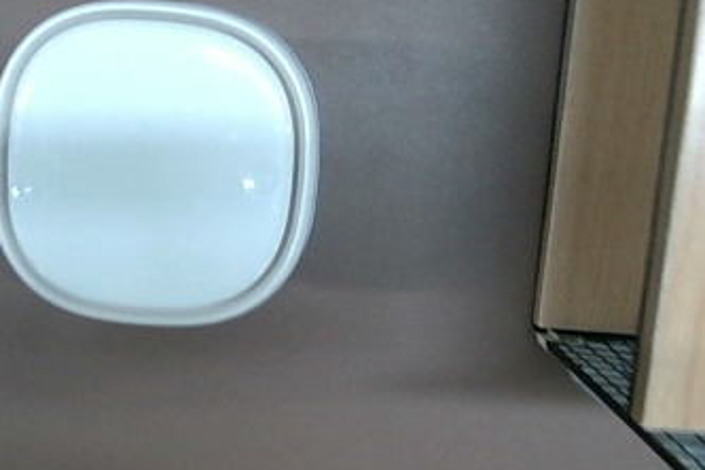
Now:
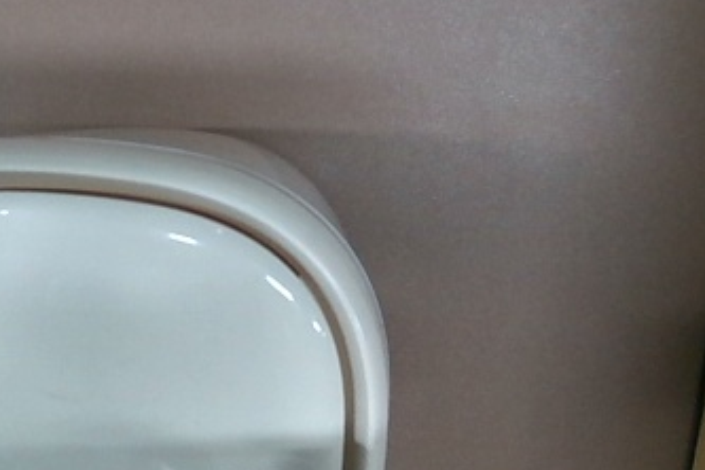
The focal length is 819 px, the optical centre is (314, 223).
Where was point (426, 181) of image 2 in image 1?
[356, 68]
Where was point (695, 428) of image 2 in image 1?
[541, 234]
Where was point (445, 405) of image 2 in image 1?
[374, 220]
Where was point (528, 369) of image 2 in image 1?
[428, 194]
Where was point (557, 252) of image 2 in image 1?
[444, 115]
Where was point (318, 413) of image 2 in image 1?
[281, 134]
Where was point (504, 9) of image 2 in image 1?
out of view
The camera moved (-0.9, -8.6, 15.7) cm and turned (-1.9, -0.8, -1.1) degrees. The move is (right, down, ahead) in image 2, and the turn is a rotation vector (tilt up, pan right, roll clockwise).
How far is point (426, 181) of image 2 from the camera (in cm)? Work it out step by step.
Same point in image 1: (356, 68)
Lens distortion: small
With the camera's turn undone = (356, 68) rotated by (1.9, 0.8, 1.1) degrees = (371, 40)
Parallax in y = 40 − 181 = -141 px
Pixels from centre = 40 − 223 = -183 px
Depth = (focal length × move down − pixels from centre × move ahead) / parallax = (819 × (-8.6) − (-183) × 15.7) / (-141) = (-7043.4 − (-2873.1)) / (-141) = -4170.3 / (-141) = 29.6 cm
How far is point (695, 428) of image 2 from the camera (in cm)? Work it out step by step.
Same point in image 1: (541, 234)
Lens distortion: small
With the camera's turn undone = (541, 234) rotated by (1.9, 0.8, 1.1) degrees = (553, 211)
Parallax in y = 211 − 428 = -217 px
Pixels from centre = 211 − 223 = -12 px
Depth = (focal length × move down − pixels from centre × move ahead) / parallax = (819 × (-8.6) − (-12) × 15.7) / (-217) = (-7043.4 − (-188.4)) / (-217) = -6855 / (-217) = 31.6 cm
